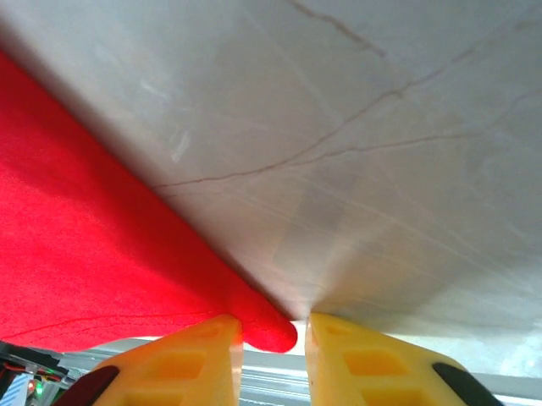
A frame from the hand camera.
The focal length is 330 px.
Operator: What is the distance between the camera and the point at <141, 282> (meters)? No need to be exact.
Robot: 0.08 meters.
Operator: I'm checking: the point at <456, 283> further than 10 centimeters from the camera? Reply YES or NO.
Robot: NO.
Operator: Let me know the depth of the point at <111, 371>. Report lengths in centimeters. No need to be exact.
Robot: 6 centimeters.
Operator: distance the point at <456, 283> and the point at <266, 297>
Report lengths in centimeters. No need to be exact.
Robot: 4 centimeters.
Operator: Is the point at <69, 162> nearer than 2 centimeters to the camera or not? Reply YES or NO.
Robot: NO.
